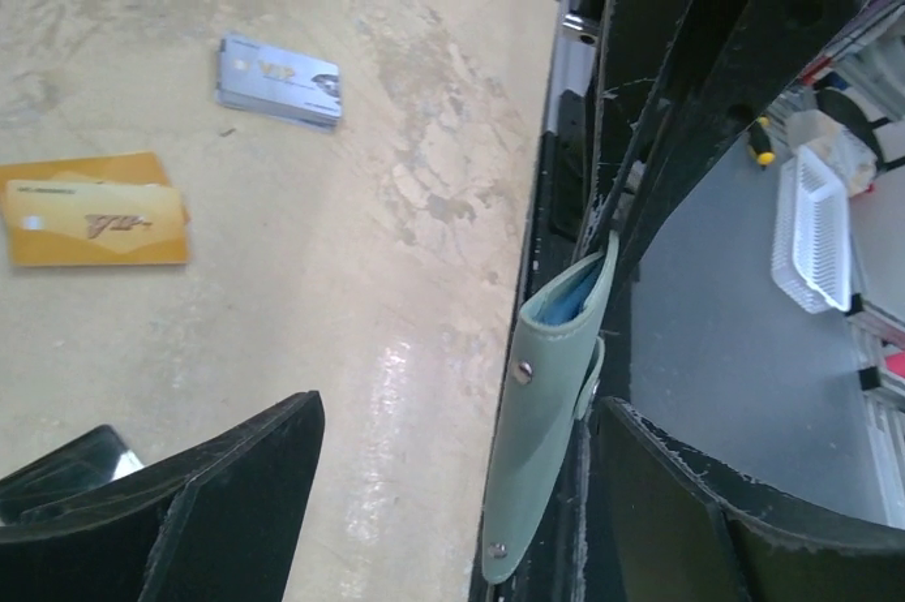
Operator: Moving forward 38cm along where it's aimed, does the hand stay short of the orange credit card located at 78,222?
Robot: no
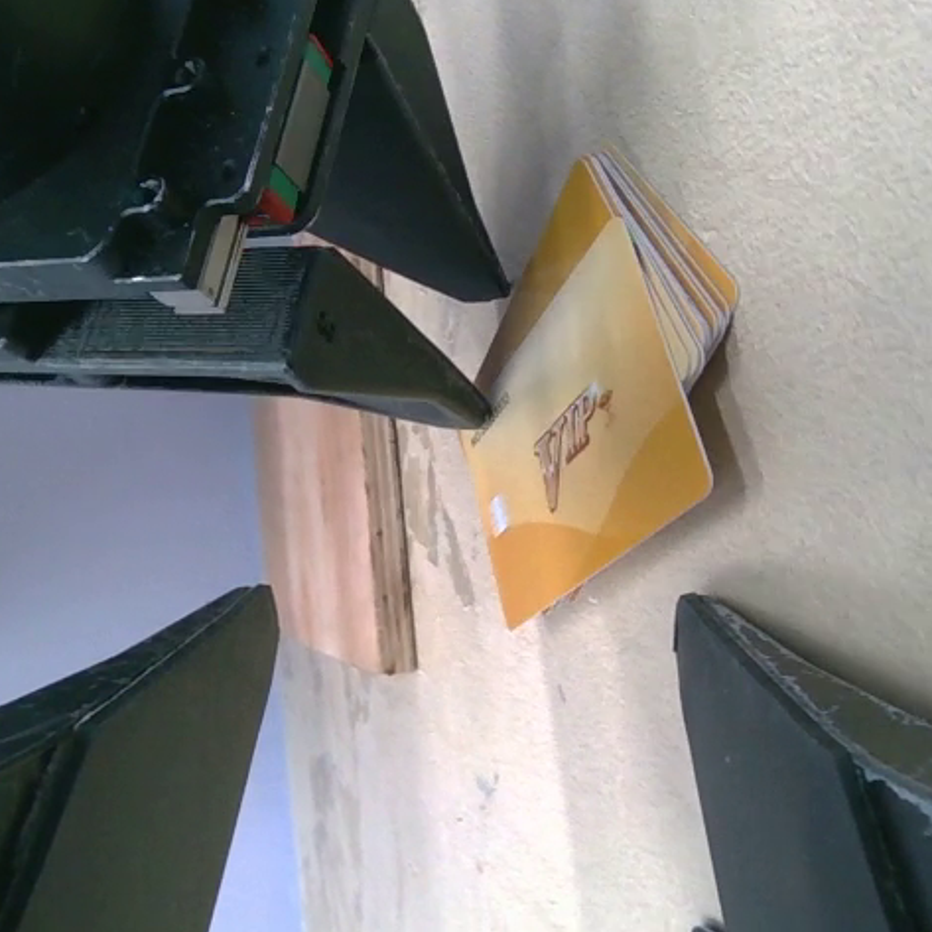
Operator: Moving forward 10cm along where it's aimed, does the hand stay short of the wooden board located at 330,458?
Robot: yes
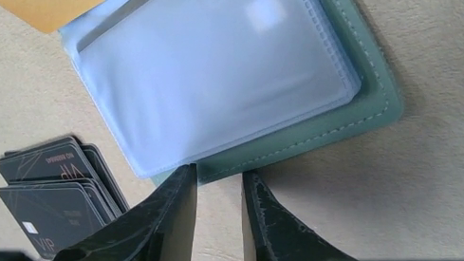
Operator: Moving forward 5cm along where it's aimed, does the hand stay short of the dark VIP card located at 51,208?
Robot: no
